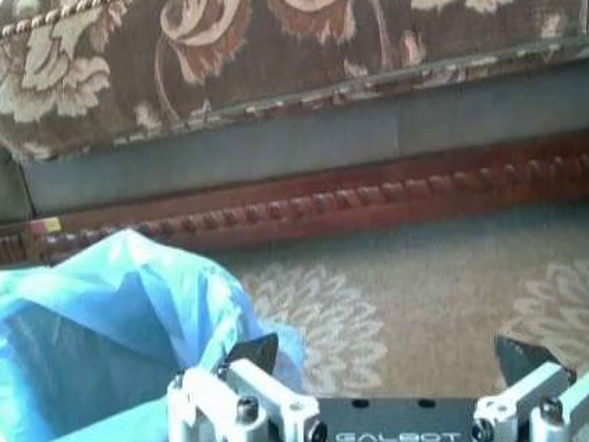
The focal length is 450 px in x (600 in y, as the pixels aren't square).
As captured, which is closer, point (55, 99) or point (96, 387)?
point (96, 387)

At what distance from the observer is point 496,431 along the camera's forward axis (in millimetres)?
119

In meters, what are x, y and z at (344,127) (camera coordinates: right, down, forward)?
(0.085, -0.116, 0.739)

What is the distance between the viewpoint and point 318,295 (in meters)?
0.803

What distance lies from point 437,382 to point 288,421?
511 mm

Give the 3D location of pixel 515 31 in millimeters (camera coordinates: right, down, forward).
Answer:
(293, -189, 558)

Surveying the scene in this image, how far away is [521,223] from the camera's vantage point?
80.9cm

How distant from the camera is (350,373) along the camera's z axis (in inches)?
25.36

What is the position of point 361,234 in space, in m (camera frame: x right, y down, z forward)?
(0.140, 0.020, 0.920)

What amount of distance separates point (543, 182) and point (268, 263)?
52.2 cm

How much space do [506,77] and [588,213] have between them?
0.299 m

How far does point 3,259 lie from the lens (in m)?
0.933

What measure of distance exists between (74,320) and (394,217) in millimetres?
510

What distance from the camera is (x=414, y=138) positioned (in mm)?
725

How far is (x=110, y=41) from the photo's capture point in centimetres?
68.4

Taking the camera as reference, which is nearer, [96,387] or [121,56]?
[96,387]

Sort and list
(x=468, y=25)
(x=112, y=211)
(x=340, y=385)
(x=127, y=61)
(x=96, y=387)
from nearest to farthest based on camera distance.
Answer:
(x=96, y=387) < (x=468, y=25) < (x=340, y=385) < (x=127, y=61) < (x=112, y=211)

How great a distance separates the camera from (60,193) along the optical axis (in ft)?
2.883

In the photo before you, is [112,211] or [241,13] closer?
[241,13]

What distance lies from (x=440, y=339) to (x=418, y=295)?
0.098 meters

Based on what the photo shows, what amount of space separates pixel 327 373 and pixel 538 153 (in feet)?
1.411

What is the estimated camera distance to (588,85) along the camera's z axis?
0.646 metres

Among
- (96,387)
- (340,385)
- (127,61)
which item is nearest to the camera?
(96,387)
